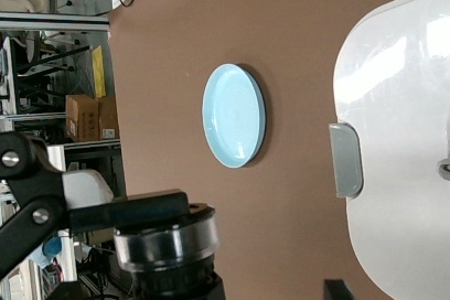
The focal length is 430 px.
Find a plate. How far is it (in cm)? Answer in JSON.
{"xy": [233, 102], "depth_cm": 77.1}
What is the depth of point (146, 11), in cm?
108.5
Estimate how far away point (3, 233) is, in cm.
12.6
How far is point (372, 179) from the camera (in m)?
0.348
